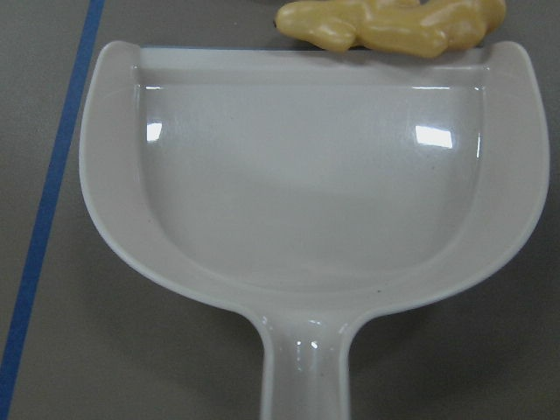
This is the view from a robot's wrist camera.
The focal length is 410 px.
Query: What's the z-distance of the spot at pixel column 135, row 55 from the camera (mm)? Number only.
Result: 256
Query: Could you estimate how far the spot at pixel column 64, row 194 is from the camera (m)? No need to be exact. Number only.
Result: 0.24
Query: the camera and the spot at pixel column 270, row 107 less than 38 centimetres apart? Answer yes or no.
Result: Yes
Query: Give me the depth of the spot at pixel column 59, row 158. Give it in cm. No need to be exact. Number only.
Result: 24
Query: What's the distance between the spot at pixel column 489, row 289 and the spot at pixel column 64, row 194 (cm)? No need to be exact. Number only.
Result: 24
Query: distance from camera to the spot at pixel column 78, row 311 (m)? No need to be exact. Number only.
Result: 0.22
